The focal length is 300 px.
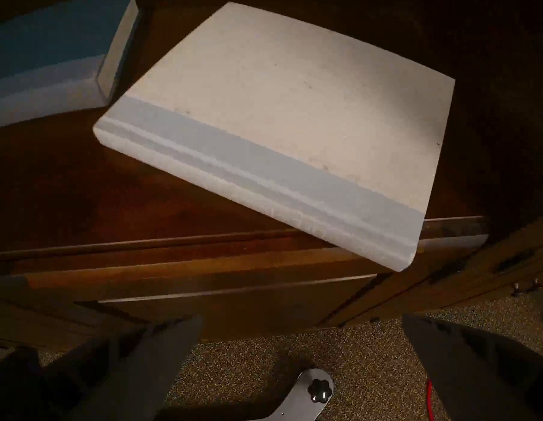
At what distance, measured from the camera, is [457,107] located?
25.5 cm

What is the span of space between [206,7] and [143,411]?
1.245 ft

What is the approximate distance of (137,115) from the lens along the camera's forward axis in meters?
0.216

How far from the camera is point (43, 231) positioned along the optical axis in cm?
19.6

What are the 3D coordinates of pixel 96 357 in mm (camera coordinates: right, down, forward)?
(-47, 37, 71)

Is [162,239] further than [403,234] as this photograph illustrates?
Yes

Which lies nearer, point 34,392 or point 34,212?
point 34,392

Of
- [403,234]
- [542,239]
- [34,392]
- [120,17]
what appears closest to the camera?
[34,392]

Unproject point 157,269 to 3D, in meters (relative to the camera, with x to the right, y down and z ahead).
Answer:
(-0.078, 0.039, 0.197)

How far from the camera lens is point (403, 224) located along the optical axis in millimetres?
177

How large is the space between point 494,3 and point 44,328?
635mm

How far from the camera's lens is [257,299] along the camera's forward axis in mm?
299

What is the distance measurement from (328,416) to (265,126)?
2.850ft

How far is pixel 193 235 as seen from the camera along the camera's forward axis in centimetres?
19.5

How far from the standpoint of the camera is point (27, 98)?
0.737 ft

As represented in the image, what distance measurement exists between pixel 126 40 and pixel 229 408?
882 mm

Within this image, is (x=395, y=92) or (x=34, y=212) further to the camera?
(x=395, y=92)

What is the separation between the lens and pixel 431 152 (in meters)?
0.203

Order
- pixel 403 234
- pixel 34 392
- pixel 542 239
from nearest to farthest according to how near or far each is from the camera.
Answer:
pixel 34 392 → pixel 403 234 → pixel 542 239

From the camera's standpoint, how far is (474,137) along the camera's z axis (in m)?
0.237

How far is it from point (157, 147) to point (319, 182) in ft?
0.365

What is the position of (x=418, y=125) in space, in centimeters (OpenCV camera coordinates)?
(11.2, -6.8, 21.5)

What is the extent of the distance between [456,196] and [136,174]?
0.243 meters
